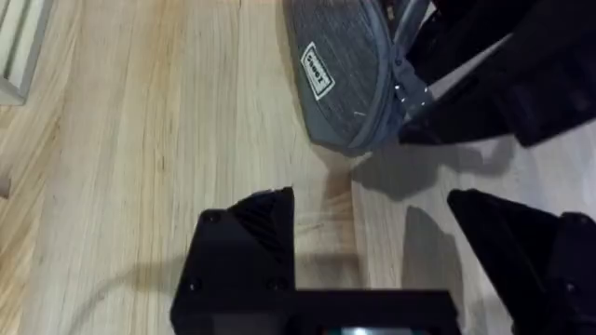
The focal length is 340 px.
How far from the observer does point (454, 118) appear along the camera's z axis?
150 mm

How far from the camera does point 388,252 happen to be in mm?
253

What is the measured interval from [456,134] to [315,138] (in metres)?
0.130

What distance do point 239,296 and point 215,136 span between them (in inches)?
6.65

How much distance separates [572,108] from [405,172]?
0.149 m

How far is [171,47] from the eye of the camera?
0.292 meters

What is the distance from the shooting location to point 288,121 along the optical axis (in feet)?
0.916

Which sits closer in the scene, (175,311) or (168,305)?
(175,311)

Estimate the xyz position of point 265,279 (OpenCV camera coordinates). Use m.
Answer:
(-0.011, 0.042, 0.132)

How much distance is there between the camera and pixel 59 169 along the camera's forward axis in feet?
0.835

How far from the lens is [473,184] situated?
0.899 feet

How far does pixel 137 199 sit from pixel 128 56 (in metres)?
0.126

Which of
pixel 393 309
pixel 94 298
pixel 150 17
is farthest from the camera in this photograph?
pixel 150 17

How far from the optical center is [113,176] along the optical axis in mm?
256

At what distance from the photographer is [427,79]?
209 millimetres

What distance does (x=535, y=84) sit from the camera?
13.0 cm

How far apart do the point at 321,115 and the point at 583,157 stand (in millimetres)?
229

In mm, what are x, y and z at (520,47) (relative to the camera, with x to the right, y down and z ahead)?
(86, -47, 129)

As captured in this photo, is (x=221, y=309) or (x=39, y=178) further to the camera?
(x=39, y=178)

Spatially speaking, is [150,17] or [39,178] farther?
[150,17]

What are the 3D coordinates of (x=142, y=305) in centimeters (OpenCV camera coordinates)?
(-10.5, 9.2, 23.1)

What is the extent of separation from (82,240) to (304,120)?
0.188 meters

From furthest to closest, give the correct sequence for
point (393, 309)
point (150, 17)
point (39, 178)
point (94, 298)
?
point (150, 17), point (39, 178), point (94, 298), point (393, 309)
